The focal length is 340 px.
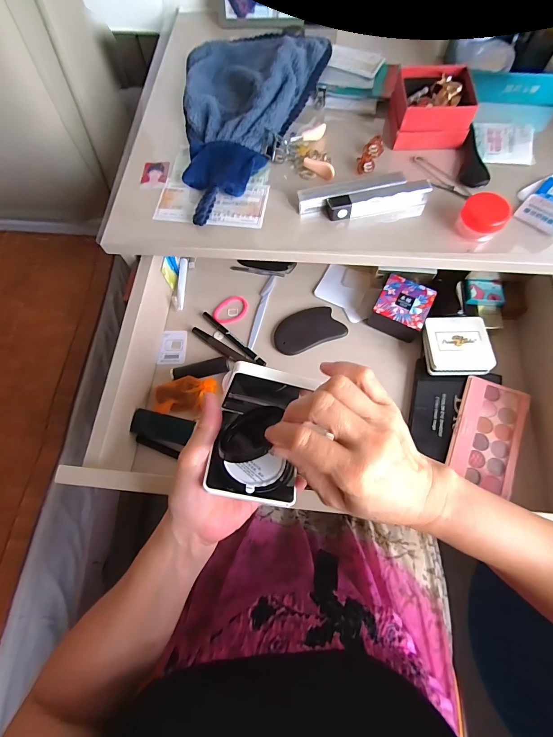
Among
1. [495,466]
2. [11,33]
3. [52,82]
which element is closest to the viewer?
[495,466]

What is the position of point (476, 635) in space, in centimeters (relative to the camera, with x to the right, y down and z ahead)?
(53.1, 71.0, 89.5)

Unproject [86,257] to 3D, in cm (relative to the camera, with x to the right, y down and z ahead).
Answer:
(-39.9, -23.4, 70.9)

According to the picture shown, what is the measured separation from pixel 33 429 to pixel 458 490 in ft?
2.22

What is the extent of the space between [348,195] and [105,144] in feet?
1.79

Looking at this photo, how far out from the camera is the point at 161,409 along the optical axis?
0.44 m

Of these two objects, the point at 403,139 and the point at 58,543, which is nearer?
the point at 403,139

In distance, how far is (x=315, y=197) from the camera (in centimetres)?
40.0

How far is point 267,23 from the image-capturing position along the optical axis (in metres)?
0.55

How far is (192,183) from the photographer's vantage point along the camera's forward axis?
42.5cm

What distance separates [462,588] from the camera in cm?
94.7

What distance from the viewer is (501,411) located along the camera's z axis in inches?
16.57

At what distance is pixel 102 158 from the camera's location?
0.66 meters

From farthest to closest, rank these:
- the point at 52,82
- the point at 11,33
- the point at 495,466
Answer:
the point at 52,82 > the point at 11,33 > the point at 495,466

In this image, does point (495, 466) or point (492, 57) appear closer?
point (495, 466)

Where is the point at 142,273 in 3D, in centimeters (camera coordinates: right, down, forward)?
(-17.8, -12.6, 44.8)

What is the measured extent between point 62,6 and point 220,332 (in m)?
0.57

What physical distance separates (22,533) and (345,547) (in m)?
0.52

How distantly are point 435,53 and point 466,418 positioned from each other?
556mm

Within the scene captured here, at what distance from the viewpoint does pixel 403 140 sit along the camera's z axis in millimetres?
432

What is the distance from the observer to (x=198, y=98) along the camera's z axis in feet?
1.51

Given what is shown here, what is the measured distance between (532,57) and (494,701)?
1.30 m

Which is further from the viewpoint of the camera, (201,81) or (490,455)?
(201,81)
